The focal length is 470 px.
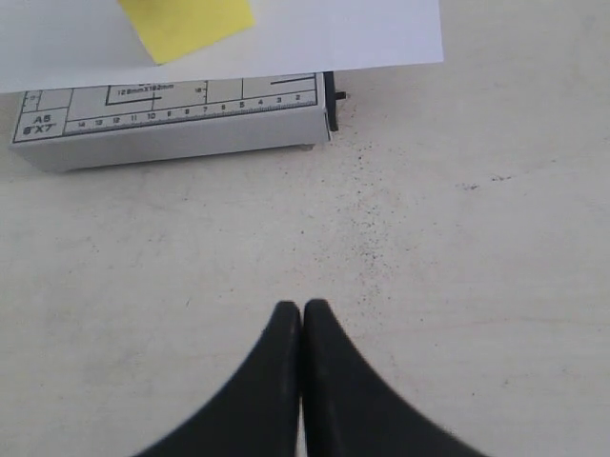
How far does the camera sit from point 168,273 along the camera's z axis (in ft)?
0.80

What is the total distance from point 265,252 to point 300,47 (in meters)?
0.11

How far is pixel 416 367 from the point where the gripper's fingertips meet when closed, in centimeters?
10.8

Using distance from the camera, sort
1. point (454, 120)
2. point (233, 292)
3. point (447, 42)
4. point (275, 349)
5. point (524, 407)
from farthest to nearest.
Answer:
point (447, 42)
point (454, 120)
point (233, 292)
point (524, 407)
point (275, 349)

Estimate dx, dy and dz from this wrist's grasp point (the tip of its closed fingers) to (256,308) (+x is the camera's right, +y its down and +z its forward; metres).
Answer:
(-0.022, 0.017, 0.110)

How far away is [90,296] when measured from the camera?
247 millimetres

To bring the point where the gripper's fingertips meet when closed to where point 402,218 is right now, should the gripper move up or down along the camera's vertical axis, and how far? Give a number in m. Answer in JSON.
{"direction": "up", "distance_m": 0.027}

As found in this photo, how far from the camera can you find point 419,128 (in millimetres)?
257

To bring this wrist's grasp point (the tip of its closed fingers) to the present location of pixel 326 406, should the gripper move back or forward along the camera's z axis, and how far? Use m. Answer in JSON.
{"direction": "back", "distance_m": 0.048}

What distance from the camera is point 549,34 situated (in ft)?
0.88

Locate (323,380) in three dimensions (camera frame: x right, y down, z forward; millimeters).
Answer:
(3, 29, 80)

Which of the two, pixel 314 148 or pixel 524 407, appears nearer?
pixel 524 407

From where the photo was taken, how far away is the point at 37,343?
0.24 metres

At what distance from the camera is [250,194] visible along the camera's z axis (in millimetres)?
257

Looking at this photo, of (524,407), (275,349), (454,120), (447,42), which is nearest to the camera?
(275,349)

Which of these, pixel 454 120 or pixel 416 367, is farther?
pixel 454 120

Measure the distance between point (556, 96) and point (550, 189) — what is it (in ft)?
0.18

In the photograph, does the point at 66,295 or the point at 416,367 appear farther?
the point at 66,295

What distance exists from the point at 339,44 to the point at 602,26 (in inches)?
5.92

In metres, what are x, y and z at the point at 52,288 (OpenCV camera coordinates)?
(-0.134, 0.042, 0.253)

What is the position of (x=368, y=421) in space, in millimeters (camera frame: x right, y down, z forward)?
(9, 30, 68)

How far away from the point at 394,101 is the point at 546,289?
12.6 centimetres

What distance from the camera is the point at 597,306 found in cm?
20.6

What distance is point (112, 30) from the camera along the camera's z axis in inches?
10.88

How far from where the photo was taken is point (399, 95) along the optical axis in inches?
10.56

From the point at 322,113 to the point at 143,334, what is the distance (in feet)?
0.46

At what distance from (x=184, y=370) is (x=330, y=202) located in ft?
0.36
